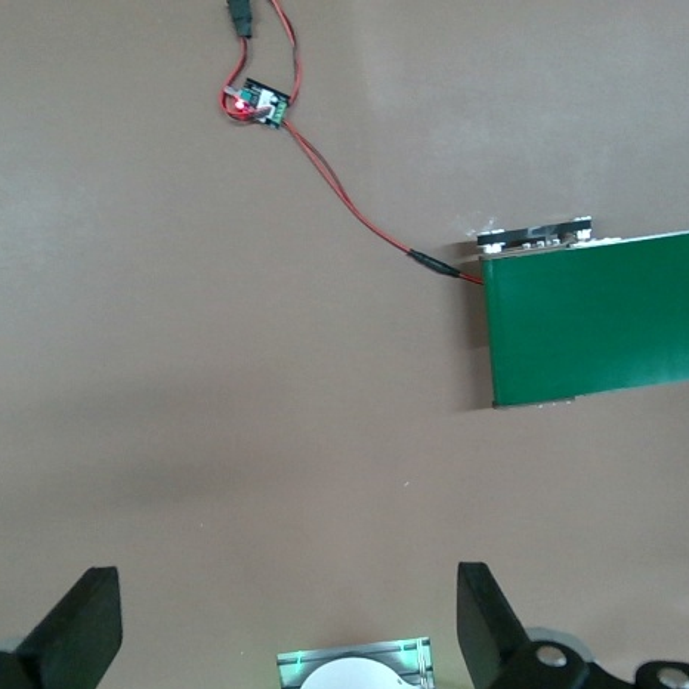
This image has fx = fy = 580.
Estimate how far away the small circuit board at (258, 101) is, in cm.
59.2
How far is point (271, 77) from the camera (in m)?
0.587
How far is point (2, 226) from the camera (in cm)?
62.0
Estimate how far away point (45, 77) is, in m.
0.588
